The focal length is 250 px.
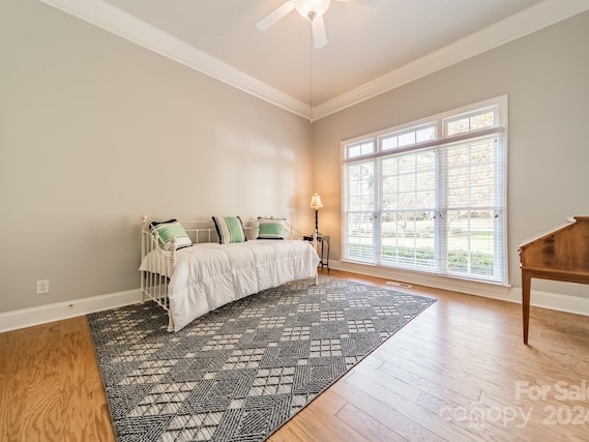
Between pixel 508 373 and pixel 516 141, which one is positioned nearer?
pixel 508 373

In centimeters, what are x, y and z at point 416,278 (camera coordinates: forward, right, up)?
(334, 163, -77)

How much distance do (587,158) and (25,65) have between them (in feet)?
16.1

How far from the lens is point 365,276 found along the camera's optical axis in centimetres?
371

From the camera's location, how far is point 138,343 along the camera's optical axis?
5.72 ft

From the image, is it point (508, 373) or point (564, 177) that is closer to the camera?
point (508, 373)

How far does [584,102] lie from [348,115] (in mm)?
2595

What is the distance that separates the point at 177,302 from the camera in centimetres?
188

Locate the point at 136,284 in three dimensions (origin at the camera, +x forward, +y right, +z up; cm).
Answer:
(259, -168, -67)

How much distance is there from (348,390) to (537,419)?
2.67 ft

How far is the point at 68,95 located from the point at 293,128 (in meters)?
2.95

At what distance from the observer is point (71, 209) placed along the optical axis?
2.22 meters

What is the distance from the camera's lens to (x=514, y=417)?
1.12 meters

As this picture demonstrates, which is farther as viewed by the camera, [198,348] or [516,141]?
[516,141]

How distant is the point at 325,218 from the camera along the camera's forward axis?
4.45 metres

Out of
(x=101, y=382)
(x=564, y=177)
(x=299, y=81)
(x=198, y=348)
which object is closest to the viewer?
(x=101, y=382)

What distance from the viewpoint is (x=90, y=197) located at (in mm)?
2311

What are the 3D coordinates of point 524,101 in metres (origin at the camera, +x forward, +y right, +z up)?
(2.57, 2.35, 1.22)

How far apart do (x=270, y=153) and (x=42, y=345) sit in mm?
3267

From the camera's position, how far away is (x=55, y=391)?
4.12ft

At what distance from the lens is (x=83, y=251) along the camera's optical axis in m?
2.28

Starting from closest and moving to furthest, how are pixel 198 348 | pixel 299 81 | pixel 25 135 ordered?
pixel 198 348
pixel 25 135
pixel 299 81

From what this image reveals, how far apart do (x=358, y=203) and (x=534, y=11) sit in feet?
8.79
